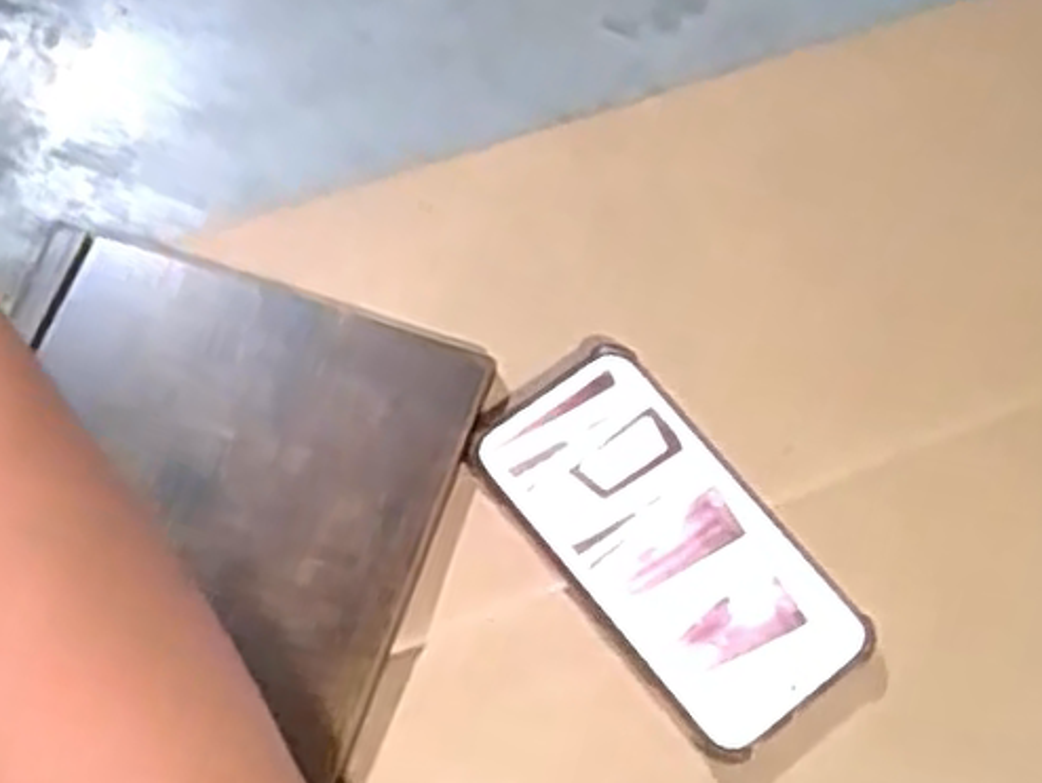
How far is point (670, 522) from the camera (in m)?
0.489
